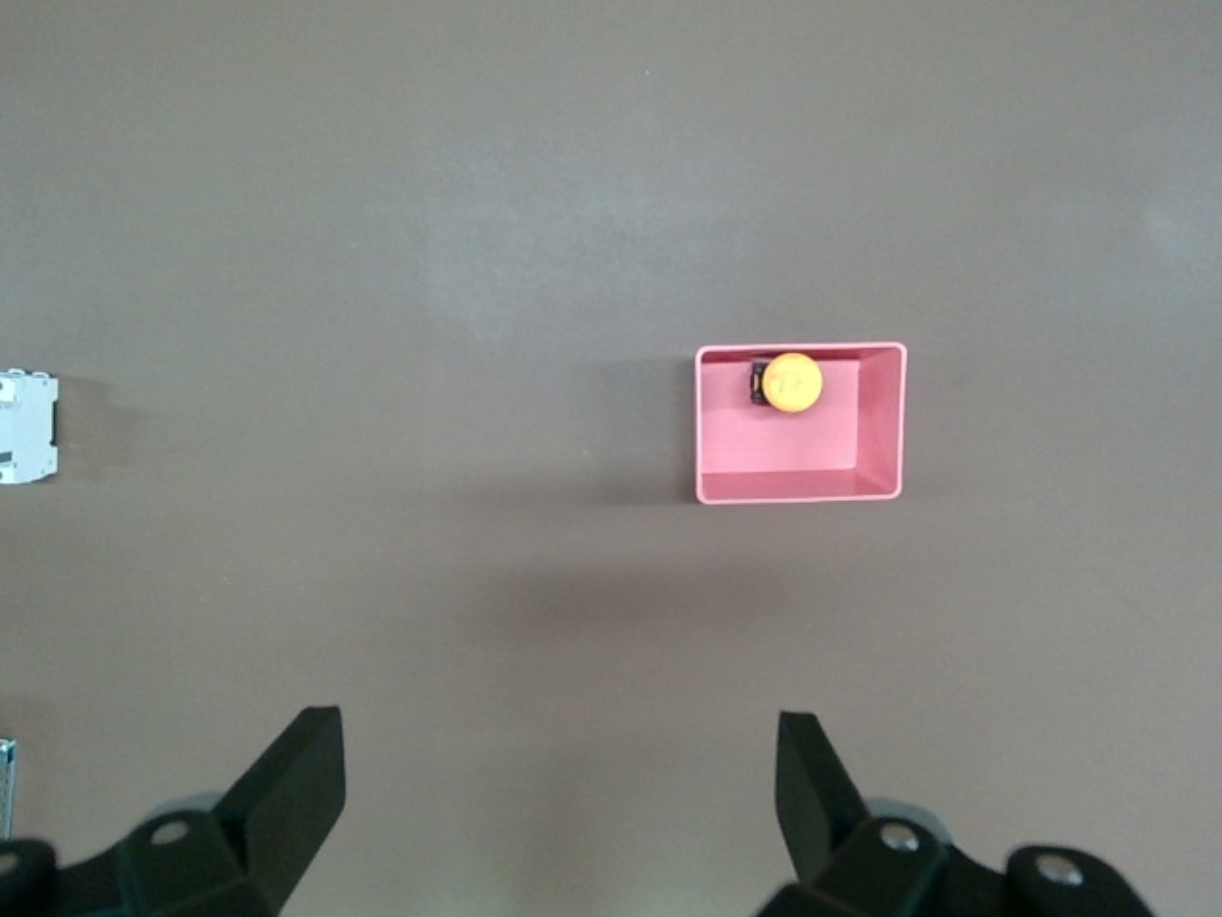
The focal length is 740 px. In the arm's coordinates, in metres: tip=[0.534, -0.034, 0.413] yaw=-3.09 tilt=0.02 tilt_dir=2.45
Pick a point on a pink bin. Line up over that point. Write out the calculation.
Pink bin: pixel (804, 495)
Where the gripper would land: (589, 470)
Error right in the image ~ 0.153 m
Error up in the image ~ -0.013 m
Image right, in the arm's axes = (cos(yaw), sin(yaw)) = (cos(-3.09), sin(-3.09)) = (-0.999, -0.052)
Image up, in the arm's axes = (-sin(yaw), cos(yaw)) = (0.052, -0.999)
Move = error right * image right + error up * image up = 0.153 * (-0.999, -0.052) + (-0.013) * (0.052, -0.999) = (-0.154, 0.005) m
Goal = tip + move = (0.534, -0.034) + (-0.154, 0.005) = (0.380, -0.029) m
Distance to move = sqrt((-0.154)**2 + 0.005**2) = 0.154 m
Lined up to begin with (within 0.02 m)? 0.154 >= 0.02, so no
